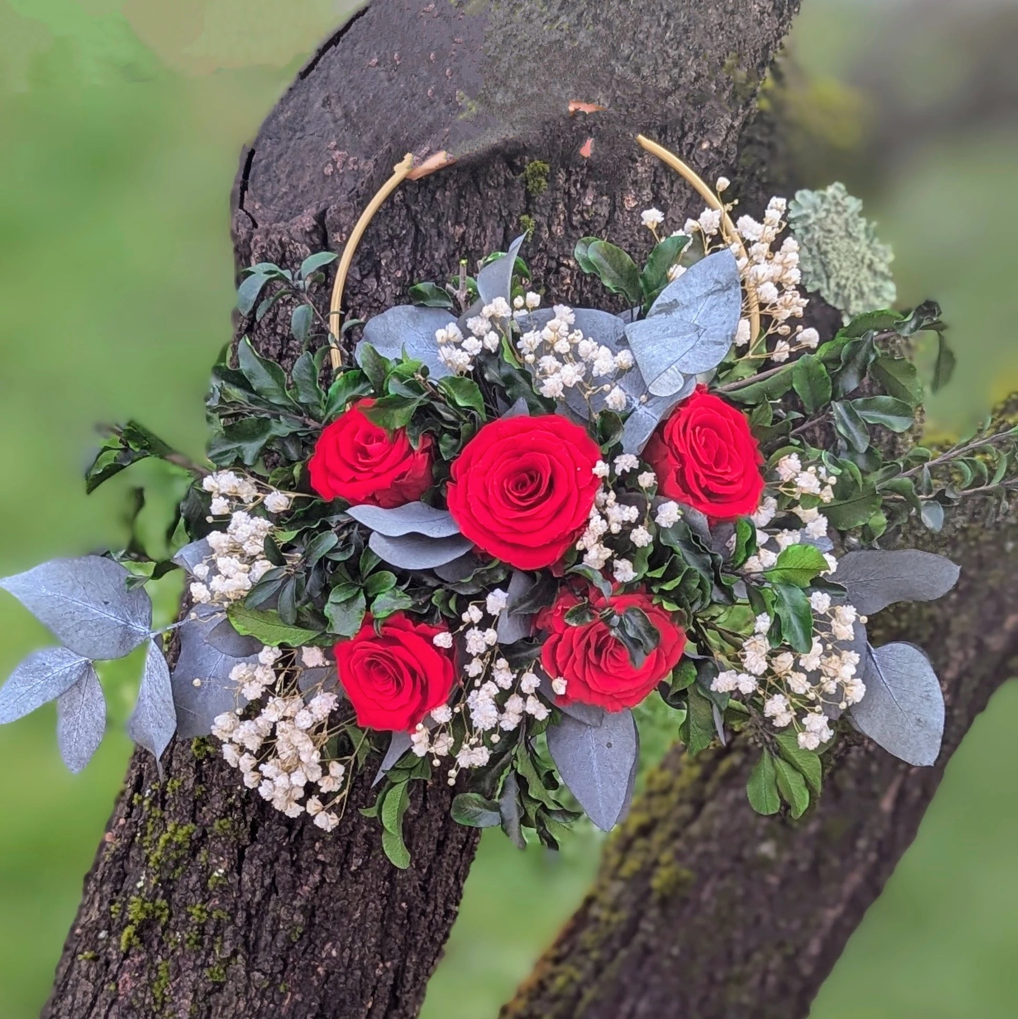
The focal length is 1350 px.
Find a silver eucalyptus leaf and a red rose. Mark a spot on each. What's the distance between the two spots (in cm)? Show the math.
Silver eucalyptus leaf: pixel (689, 324), depth ≈ 45.7 cm
Red rose: pixel (526, 487), depth ≈ 43.5 cm
Gap in the image plane ≈ 7.8 cm
Depth gap = 45.7 − 43.5 = 2.2 cm
Distance = √(gap in the image plane² + depth gap²) = √(7.8² + 2.2²) = 8.1 cm
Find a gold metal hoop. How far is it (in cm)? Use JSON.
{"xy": [439, 162], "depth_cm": 51.3}
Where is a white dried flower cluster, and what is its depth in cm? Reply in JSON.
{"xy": [483, 698], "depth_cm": 45.6}
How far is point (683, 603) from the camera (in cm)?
45.6
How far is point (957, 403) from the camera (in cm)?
71.6
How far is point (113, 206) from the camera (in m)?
0.756
